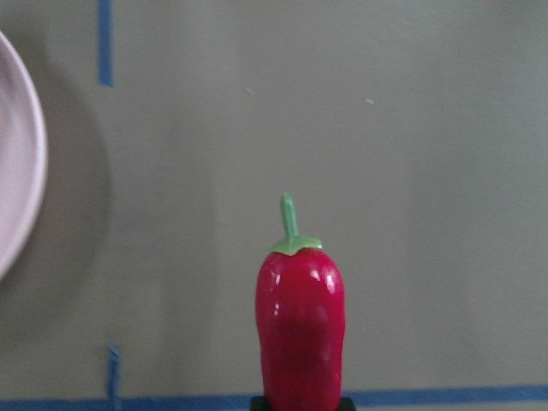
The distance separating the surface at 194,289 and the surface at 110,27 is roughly 20 centimetres.
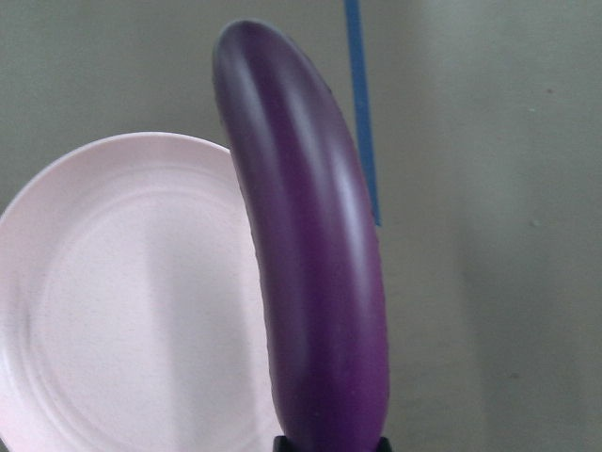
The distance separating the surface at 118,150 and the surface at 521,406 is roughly 30 centimetres.
